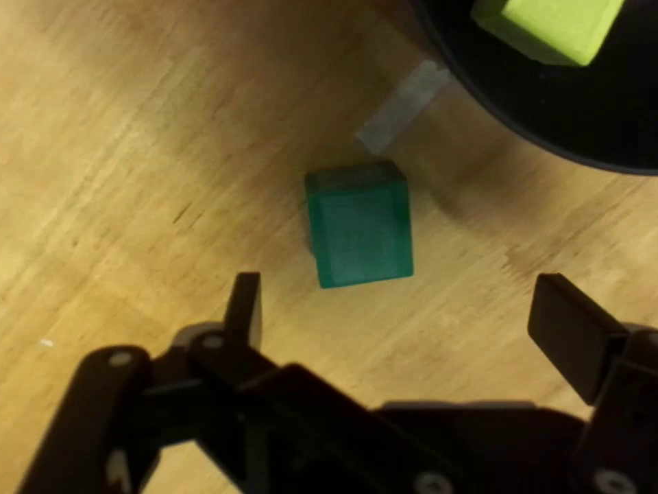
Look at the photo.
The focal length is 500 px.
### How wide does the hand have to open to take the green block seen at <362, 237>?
roughly 37 millimeters

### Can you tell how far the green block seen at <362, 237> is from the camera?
roughly 187 millimeters

